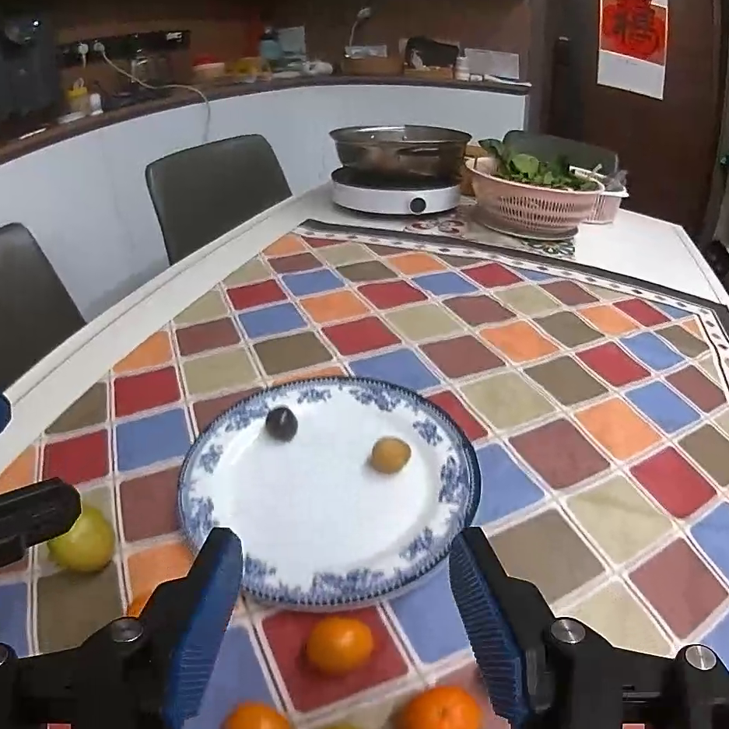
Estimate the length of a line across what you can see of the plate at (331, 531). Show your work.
True span ≈ 21.1 cm
Opposite edges: (179, 492), (479, 492)
Span in pixels = 479 − 179 = 300 px
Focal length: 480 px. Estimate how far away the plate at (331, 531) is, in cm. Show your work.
Depth = focal length × true span / span in pixels = 480 × 21.1 / 300 = 33.8 cm
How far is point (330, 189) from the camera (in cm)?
98.0
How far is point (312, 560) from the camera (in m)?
0.293
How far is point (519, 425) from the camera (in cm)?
38.6
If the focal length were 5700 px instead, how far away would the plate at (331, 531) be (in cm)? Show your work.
Depth = focal length × true span / span in pixels = 5700 × 21.1 / 300 = 400.9 cm
